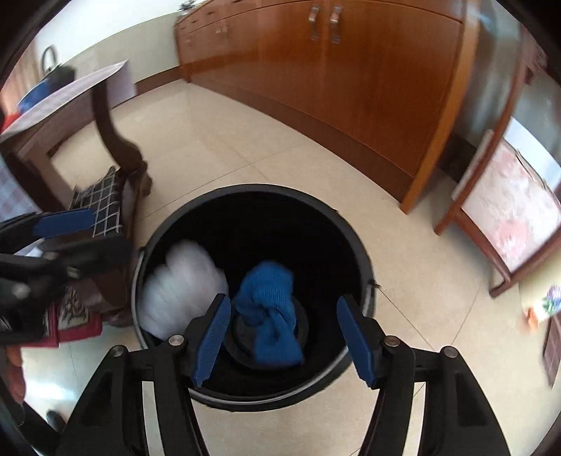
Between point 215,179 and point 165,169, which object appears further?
point 165,169

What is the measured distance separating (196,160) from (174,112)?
737mm

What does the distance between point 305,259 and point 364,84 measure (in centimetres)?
49.5

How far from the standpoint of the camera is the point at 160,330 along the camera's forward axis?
0.172 m

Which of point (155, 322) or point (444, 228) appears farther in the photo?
point (444, 228)

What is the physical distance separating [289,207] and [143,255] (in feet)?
0.585

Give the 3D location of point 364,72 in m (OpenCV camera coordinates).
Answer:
(0.213, -0.442, 0.404)

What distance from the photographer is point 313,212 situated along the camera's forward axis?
0.789 ft

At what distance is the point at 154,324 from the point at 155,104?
6.116 feet

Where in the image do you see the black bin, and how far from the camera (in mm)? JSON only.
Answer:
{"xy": [354, 245], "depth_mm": 208}

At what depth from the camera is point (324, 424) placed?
0.280 meters

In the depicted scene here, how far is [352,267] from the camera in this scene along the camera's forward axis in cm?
20.9

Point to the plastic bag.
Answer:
[182, 280]

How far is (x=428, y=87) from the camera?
11.69 inches

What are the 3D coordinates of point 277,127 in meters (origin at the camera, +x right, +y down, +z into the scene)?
(-0.025, -0.483, 0.824)

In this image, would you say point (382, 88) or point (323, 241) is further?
point (382, 88)

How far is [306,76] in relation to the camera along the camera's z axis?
0.565 metres

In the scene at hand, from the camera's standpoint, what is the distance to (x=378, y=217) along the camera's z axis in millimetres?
544

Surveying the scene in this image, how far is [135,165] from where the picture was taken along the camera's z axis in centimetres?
52.6
